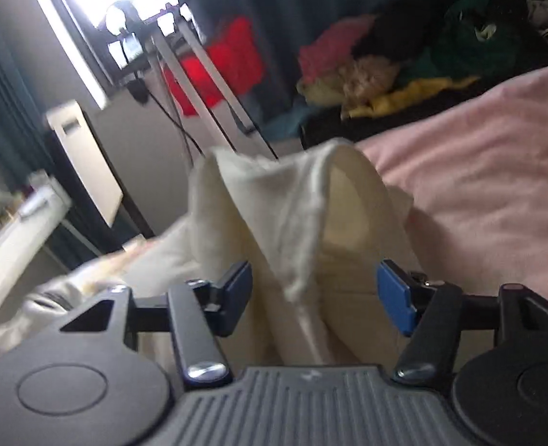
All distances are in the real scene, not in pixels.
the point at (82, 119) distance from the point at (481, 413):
1.10 metres
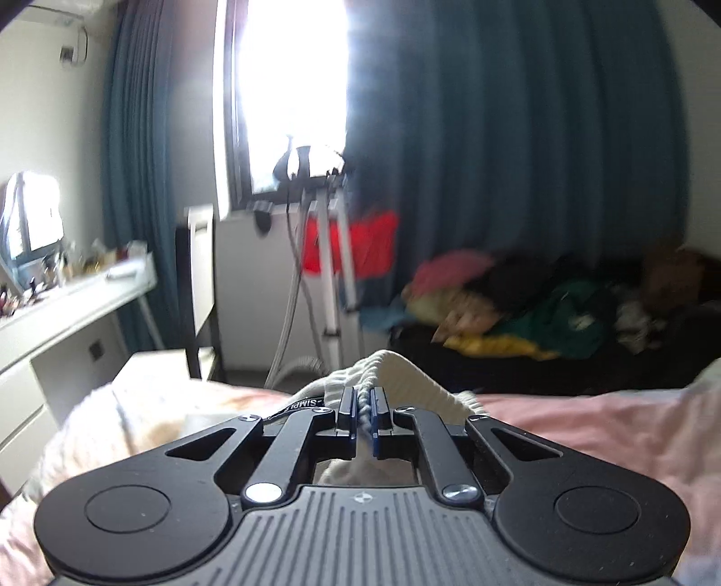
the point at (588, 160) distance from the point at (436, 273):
0.84 metres
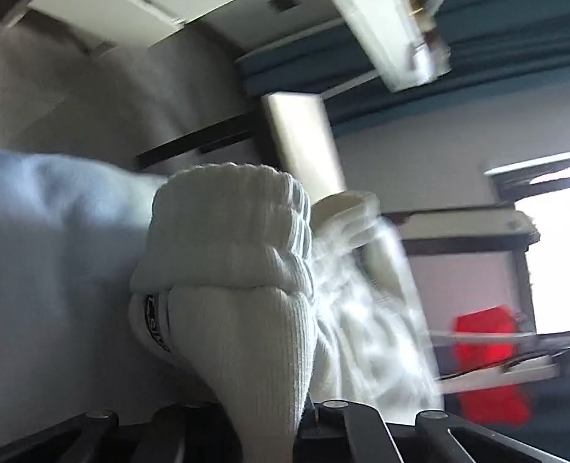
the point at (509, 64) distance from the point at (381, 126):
0.62 metres
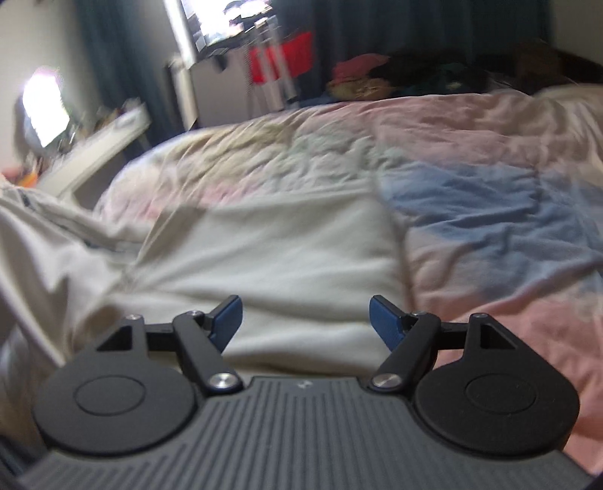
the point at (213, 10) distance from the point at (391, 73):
1.28 metres
